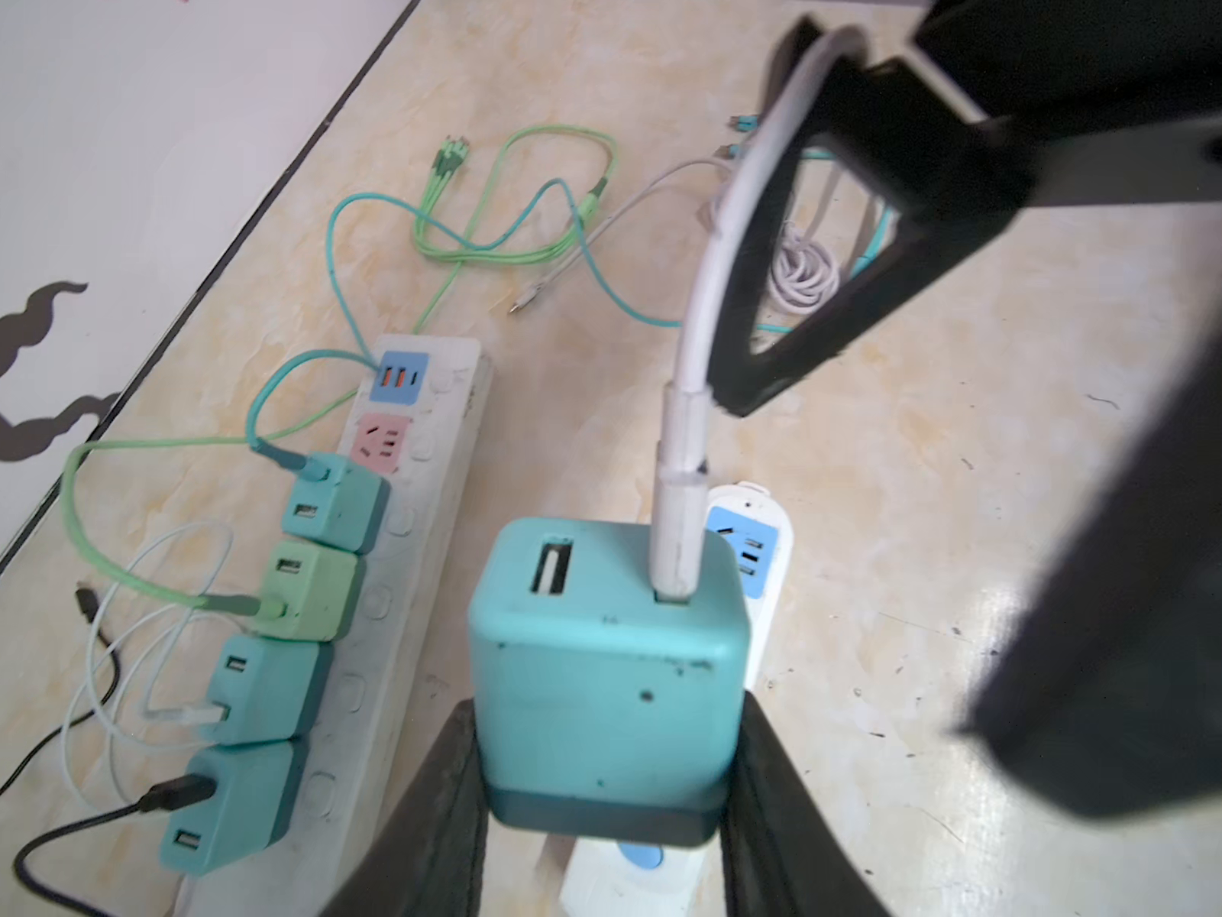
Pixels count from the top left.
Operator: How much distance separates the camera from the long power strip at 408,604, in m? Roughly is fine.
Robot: about 0.27 meters
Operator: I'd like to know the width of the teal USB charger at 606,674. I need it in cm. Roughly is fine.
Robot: about 4 centimeters
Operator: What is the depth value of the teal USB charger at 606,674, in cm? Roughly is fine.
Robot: about 7 centimeters
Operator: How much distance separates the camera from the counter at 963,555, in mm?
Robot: about 254 millimeters
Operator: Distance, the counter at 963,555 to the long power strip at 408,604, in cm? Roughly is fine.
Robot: about 29 centimeters
